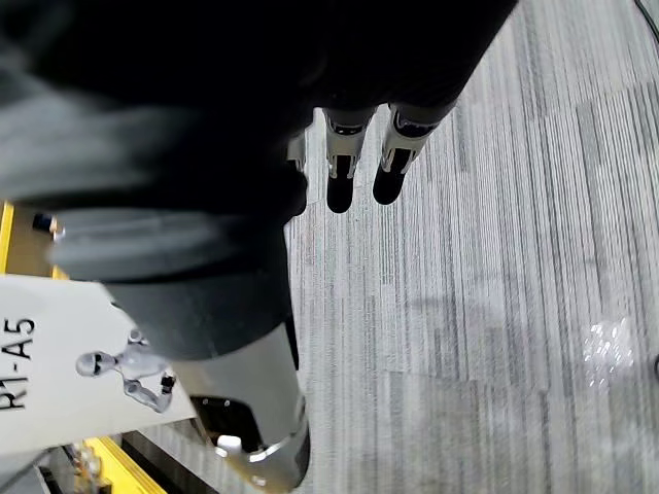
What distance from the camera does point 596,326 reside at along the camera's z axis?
43.0 cm

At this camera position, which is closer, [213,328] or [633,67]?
[213,328]

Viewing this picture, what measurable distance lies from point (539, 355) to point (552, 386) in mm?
44

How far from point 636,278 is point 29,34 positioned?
23.19 inches

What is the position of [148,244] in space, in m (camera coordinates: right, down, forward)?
(-0.029, -0.002, 0.052)

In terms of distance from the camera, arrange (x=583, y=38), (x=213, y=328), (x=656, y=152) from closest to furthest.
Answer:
(x=213, y=328) → (x=656, y=152) → (x=583, y=38)

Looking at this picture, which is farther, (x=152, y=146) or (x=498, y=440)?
(x=498, y=440)

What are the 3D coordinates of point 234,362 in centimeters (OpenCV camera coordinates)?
(-1.8, 2.2, 6.6)

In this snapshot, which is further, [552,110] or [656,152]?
[552,110]

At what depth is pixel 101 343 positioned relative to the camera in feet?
2.792

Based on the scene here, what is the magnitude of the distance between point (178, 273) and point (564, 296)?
0.561 meters

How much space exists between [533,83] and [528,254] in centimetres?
29.1

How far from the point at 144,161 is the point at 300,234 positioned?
2.799ft

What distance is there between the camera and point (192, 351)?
0.063 m

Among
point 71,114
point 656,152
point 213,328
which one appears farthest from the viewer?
point 656,152

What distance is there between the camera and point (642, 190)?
1.368ft

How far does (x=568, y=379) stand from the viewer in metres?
0.442

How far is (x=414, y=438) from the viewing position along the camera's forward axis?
22.83 inches

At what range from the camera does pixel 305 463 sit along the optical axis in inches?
4.07

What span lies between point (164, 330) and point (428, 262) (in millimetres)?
601

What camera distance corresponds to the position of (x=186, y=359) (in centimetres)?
6.4

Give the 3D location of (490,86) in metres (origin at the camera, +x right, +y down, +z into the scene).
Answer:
(0.312, -0.315, 0.573)

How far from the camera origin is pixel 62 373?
78.7 cm
